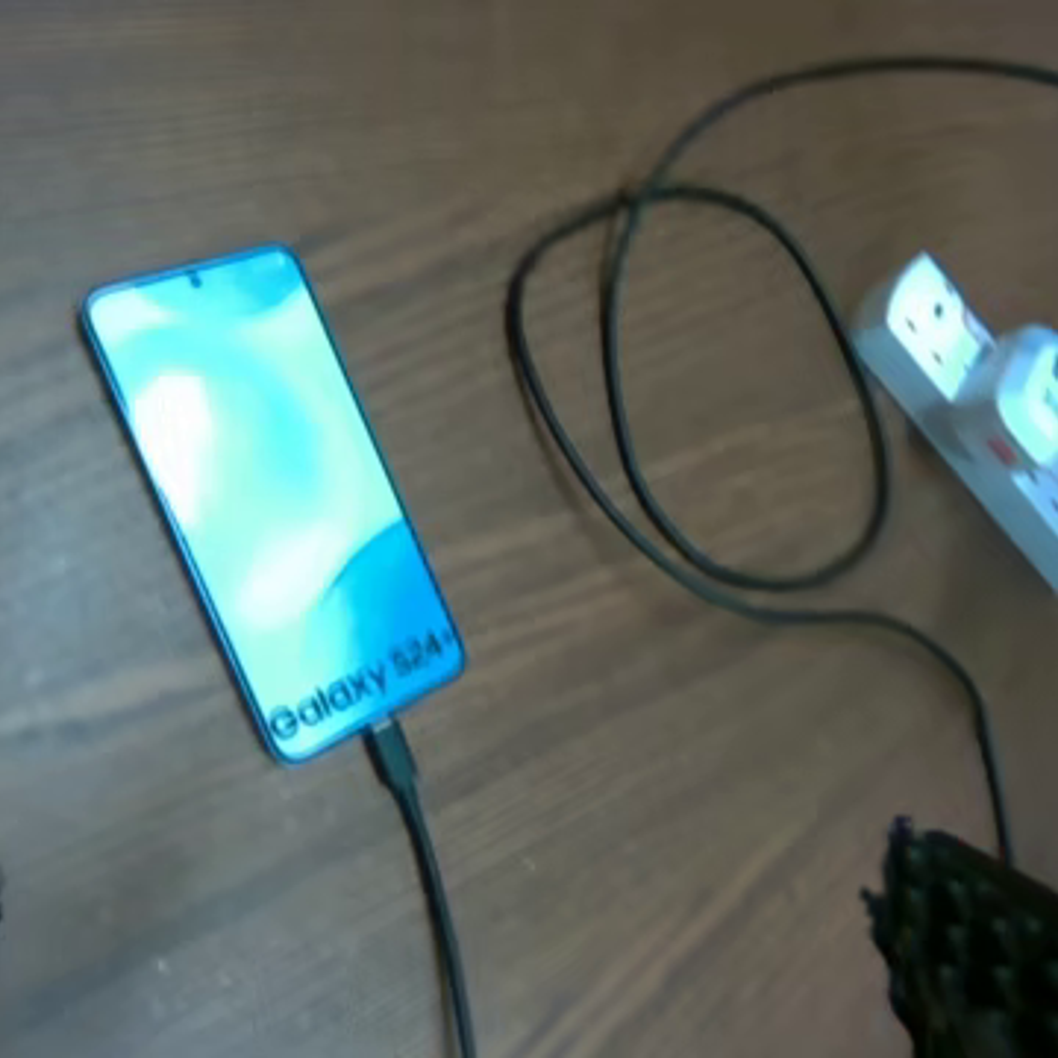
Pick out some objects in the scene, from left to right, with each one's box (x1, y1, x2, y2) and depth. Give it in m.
smartphone: [82, 247, 464, 761]; 0.306 m
black charging cable: [364, 720, 476, 1058]; 0.313 m

